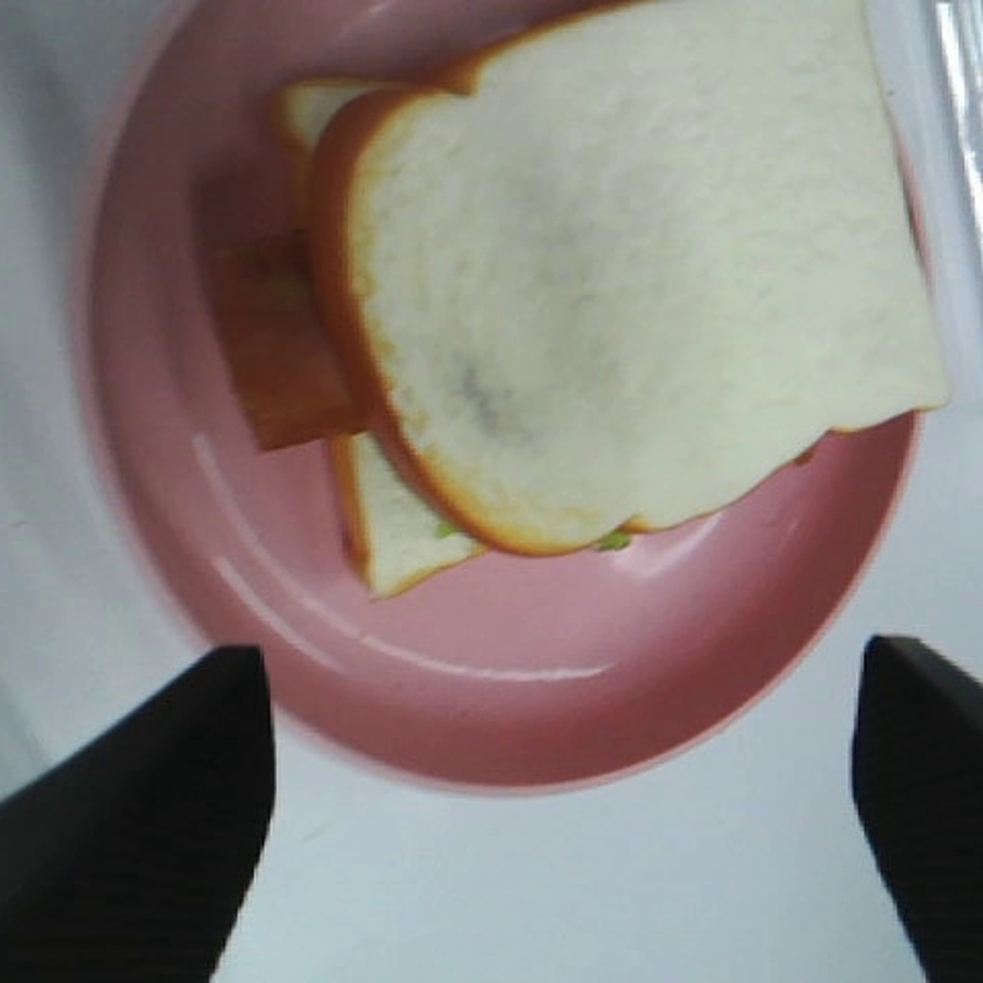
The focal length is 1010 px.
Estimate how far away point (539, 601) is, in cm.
26.1
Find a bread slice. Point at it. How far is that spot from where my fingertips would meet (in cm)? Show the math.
Where the fingertips would meet: at (560, 712), depth ≈ 12.1 cm
Bread slice: at (617, 271), depth ≈ 19.3 cm
Forward = object depth - fingertip depth = 19.3 - 12.1 = 7.2 cm
Right of the fingertips ≈ 1.1 cm
Down from the fingertips ≈ -6.5 cm
Distance = sqrt(forward^2 + right^2 + down^2) = sqrt(7.2^2 + 1.1^2 + (-6.5)^2) = 9.8 cm
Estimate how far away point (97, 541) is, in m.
0.216
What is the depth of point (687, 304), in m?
0.201
